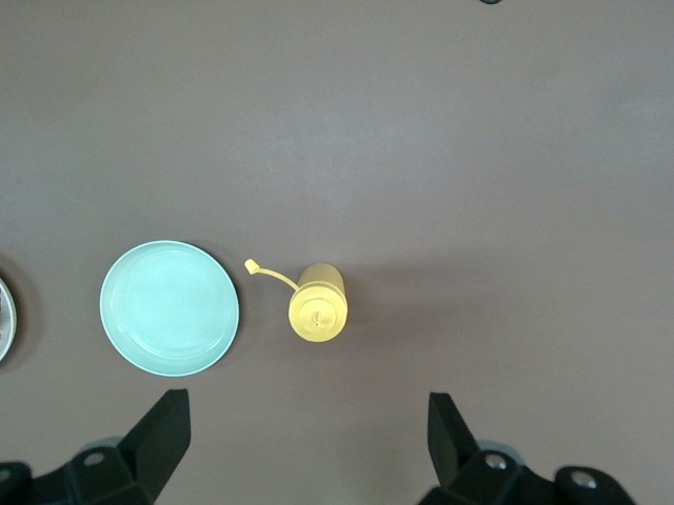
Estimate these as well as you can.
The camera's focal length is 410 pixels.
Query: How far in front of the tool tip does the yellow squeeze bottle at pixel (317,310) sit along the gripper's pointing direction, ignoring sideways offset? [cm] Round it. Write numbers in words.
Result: Twenty-six centimetres
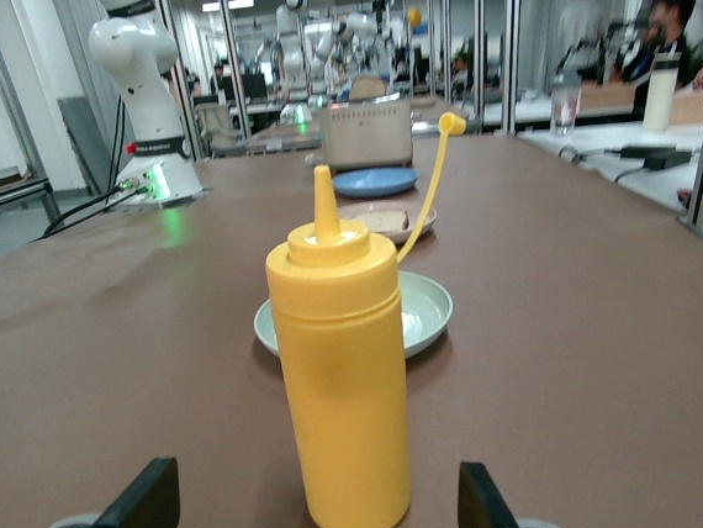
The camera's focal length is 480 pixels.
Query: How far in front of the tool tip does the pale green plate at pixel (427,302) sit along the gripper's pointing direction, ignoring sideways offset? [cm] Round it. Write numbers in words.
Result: Thirty-five centimetres
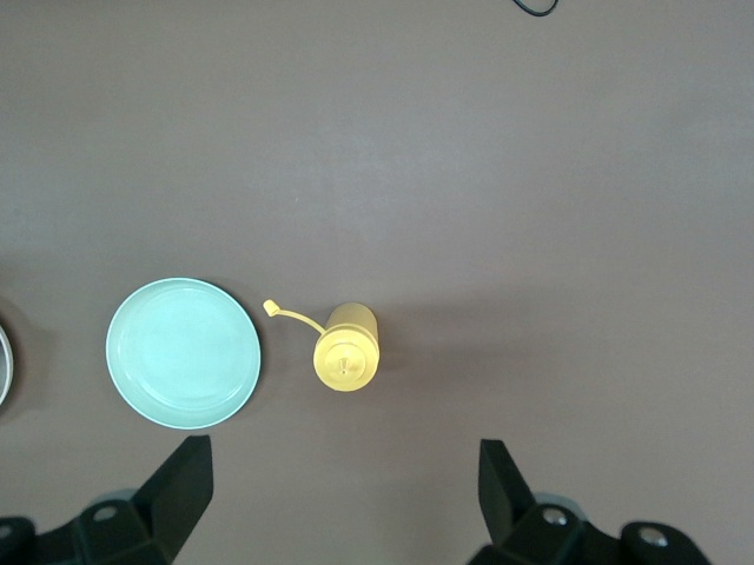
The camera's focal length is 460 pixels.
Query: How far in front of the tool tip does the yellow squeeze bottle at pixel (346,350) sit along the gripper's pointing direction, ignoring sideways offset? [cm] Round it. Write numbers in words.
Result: Twenty-six centimetres
